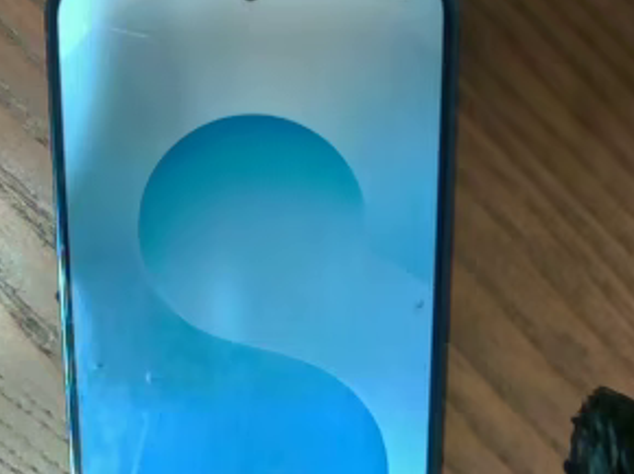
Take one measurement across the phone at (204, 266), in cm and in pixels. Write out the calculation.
Physical span ~ 7.5 cm
Edges: (62, 266), (447, 266)
Apparent span = 447 - 62 = 385 px
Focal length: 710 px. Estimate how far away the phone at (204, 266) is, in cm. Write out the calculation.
Depth = focal length * physical span / apparent span = 710 * 7.5 / 385 = 13.8 cm
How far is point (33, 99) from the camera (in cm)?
14.0
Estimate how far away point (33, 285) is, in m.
0.146
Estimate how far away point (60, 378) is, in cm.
15.0
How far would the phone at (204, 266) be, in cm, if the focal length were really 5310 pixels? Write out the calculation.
Depth = focal length * physical span / apparent span = 5310 * 7.5 / 385 = 103.4 cm
